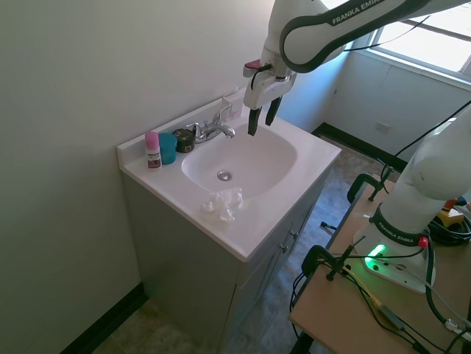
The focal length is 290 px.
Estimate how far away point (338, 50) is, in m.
0.596
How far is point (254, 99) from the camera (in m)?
0.675
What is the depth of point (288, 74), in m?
0.690
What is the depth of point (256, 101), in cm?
67.8
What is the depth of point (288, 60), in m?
0.563
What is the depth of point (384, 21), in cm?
47.0
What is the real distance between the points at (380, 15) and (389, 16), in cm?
1.3
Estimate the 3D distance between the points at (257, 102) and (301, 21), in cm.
20.4
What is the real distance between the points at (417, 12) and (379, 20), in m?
0.060
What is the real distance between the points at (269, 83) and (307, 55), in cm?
16.1
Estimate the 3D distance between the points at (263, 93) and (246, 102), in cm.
4.6
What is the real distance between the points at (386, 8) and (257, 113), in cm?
34.9
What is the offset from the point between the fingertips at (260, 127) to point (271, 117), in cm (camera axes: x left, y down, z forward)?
-3.3, -3.1, 1.0
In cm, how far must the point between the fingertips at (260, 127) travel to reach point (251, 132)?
4.8
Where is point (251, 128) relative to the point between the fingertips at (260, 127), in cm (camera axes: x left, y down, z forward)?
2.8, 0.9, -4.4
